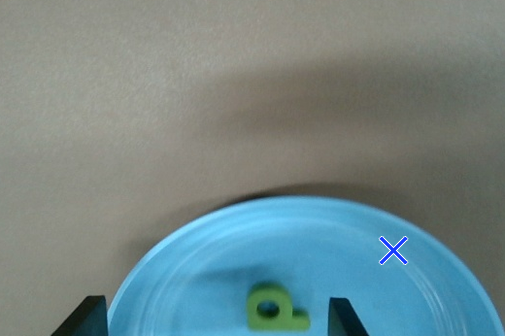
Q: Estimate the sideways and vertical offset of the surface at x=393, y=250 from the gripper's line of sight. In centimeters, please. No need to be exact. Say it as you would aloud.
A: eight centimetres right, then two centimetres up
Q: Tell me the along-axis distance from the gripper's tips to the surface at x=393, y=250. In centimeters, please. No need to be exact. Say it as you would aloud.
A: two centimetres
